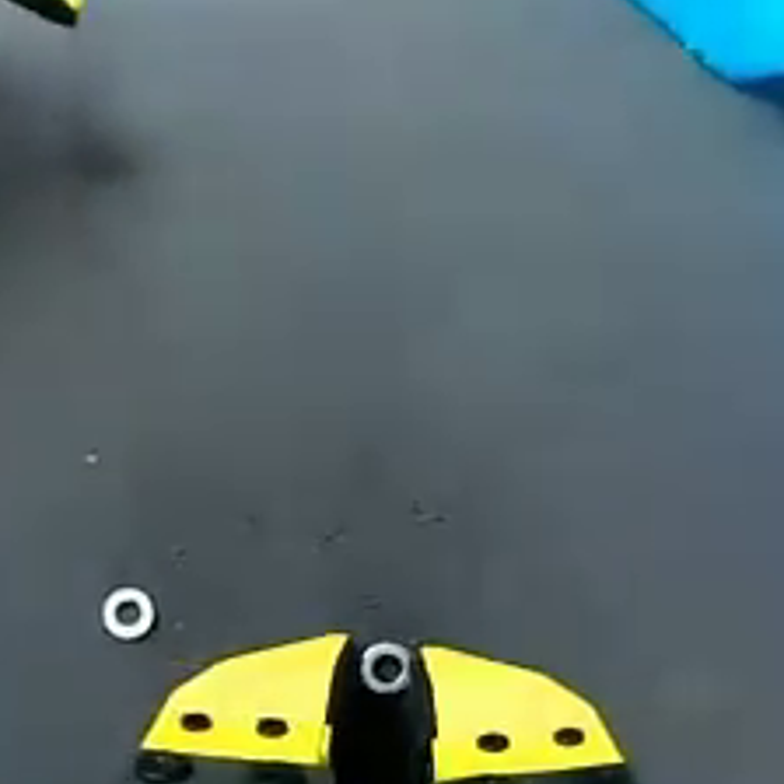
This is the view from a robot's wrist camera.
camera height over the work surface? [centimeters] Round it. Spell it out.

thirteen centimetres

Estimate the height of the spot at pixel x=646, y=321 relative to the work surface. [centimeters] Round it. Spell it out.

zero centimetres

